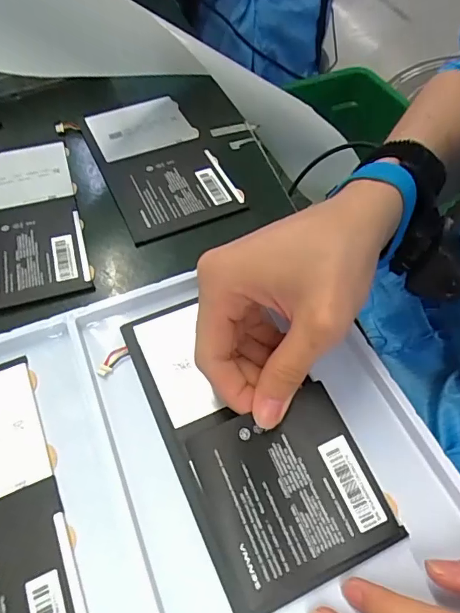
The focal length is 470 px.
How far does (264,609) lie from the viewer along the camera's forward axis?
8.21 inches

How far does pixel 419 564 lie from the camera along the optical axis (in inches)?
8.66

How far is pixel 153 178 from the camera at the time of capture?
376 millimetres

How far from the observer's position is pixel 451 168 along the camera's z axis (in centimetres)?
33.0

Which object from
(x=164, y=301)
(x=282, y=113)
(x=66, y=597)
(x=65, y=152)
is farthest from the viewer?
(x=282, y=113)

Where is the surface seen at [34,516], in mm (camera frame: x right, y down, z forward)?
(-96, 104, 232)

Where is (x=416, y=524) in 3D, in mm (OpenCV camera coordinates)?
(92, 107, 231)

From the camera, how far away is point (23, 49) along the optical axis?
1.227 feet

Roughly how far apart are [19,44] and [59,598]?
15.11 inches

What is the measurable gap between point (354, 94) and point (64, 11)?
494mm

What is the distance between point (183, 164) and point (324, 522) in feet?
0.929

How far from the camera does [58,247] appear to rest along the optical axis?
1.097ft

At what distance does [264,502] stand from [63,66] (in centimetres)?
36.6

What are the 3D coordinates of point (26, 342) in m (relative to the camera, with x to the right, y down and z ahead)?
(-0.123, 0.022, 0.285)

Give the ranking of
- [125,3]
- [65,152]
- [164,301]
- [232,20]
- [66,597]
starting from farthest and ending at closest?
[232,20] > [65,152] > [125,3] > [164,301] > [66,597]

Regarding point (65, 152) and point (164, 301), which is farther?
point (65, 152)

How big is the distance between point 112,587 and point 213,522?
54 millimetres

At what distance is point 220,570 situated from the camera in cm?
21.7

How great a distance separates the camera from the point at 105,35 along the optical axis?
0.363 meters

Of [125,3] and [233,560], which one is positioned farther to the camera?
[125,3]

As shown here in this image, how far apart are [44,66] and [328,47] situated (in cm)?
67.3

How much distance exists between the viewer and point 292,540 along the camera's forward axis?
22.1 cm

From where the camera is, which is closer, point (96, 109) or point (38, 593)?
point (38, 593)
